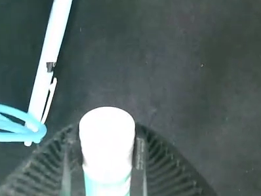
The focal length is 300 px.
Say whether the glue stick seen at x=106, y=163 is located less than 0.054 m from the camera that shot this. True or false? false
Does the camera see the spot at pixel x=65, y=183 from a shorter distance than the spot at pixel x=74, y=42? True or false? true
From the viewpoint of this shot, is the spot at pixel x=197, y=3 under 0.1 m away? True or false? false
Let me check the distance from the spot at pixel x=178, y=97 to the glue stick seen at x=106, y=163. 0.116 m
